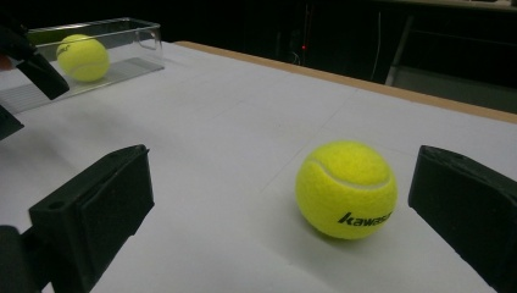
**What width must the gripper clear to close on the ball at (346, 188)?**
6.1 cm

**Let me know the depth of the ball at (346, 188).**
15.1 cm

